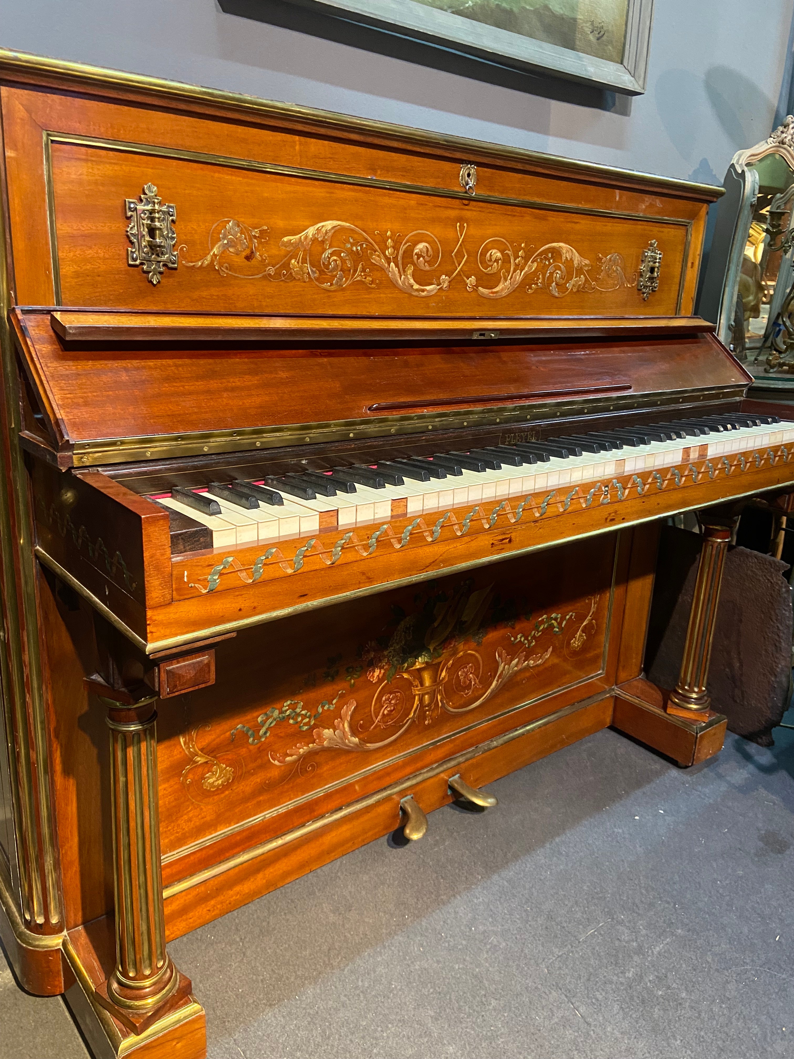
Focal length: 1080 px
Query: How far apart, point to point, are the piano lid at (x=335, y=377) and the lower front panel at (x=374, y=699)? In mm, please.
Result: Approximately 646 mm
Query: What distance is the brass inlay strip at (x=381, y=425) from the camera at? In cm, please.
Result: Approximately 166.1 cm
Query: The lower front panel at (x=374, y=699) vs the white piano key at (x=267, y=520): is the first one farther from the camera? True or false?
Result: True
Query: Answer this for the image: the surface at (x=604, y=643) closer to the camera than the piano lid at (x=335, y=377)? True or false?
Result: False
